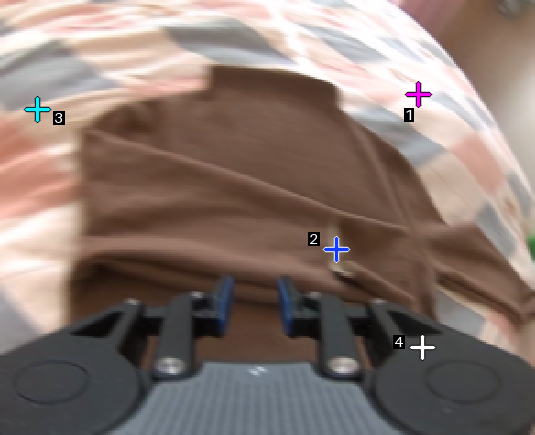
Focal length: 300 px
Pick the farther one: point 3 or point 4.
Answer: It would be point 3.
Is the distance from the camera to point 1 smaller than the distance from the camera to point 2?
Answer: no
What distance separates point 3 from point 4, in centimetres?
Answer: It's about 35.0 cm.
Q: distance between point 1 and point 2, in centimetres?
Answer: ~42.4 cm
